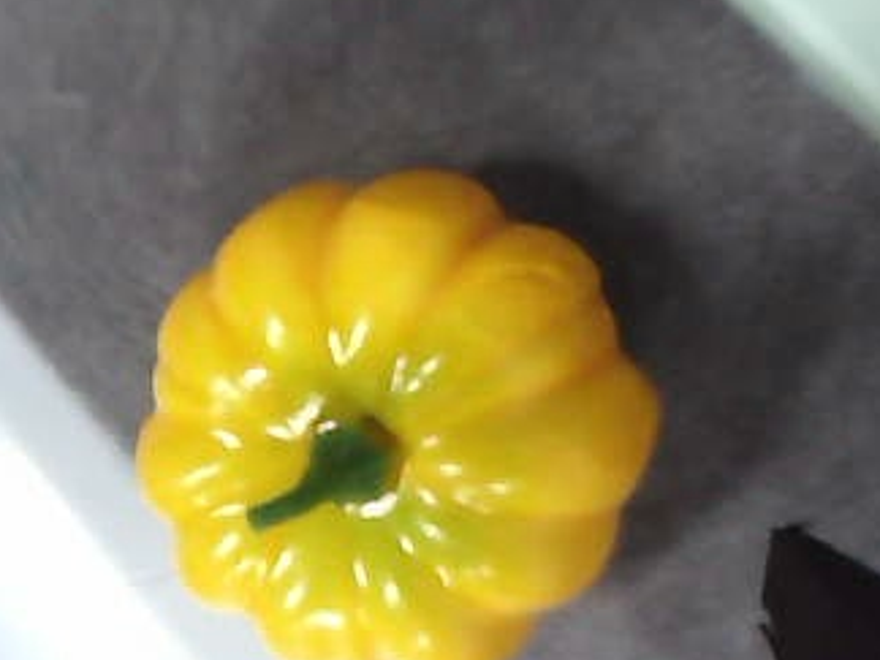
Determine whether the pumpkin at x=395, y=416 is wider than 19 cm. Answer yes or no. No.
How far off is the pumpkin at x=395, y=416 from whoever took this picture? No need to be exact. 18 cm.
